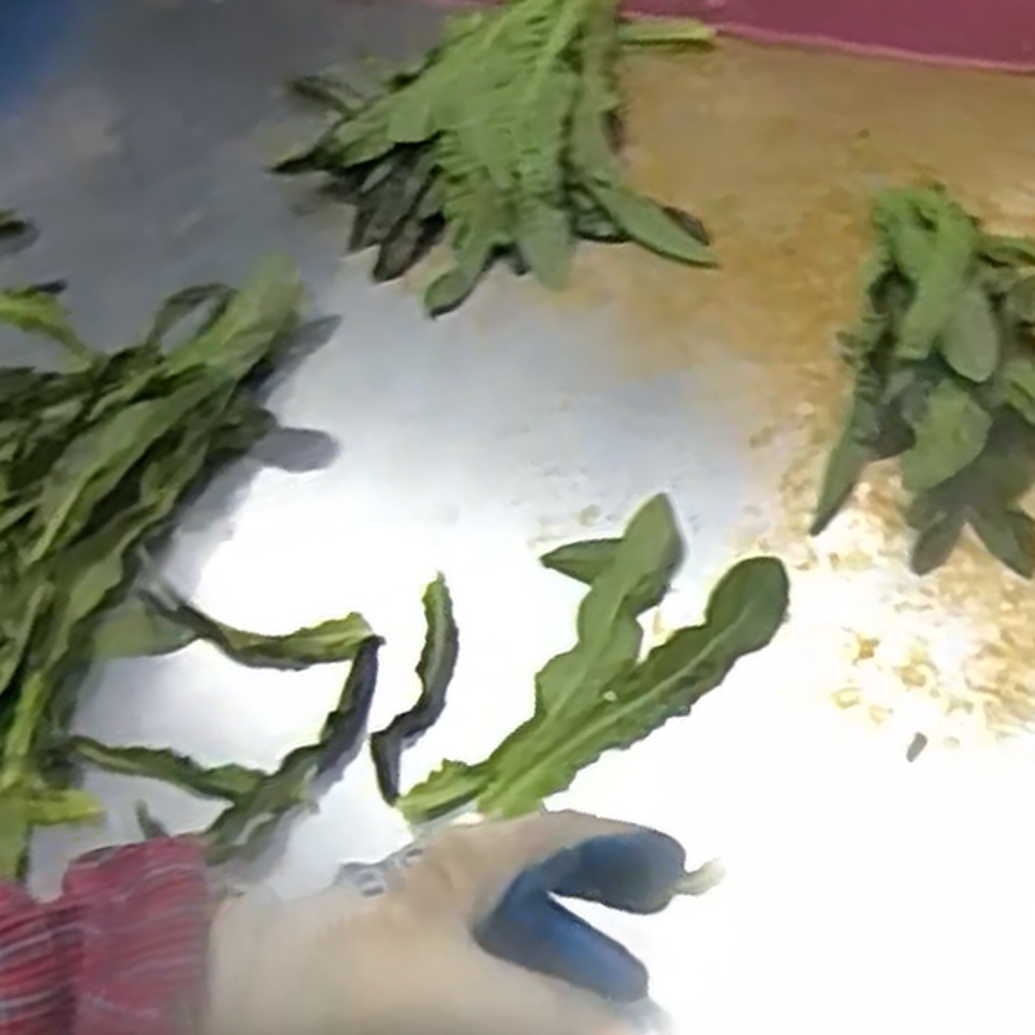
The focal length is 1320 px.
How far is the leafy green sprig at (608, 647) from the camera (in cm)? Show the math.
Edges: (396, 806), (781, 561)
Real size ≈ 21.2 cm
Size in the image = √((781 - 396)² + (806 - 561)²) = 456 px
Depth = focal length · real size / size in the image = 1320 · 21.2 / 456 = 61.4 cm
